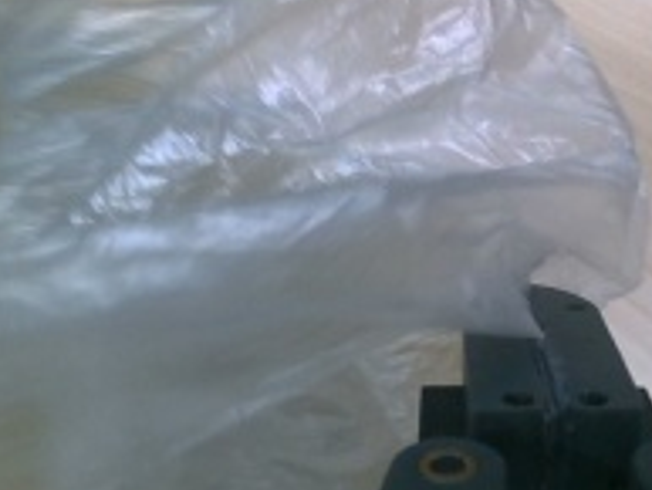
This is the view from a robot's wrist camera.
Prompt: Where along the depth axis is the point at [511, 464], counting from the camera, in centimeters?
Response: about 7.8 cm

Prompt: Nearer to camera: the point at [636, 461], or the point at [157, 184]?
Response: the point at [636, 461]

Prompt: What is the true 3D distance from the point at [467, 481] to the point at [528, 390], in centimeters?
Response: about 1.9 cm

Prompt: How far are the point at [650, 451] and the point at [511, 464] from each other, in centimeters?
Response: about 1.5 cm

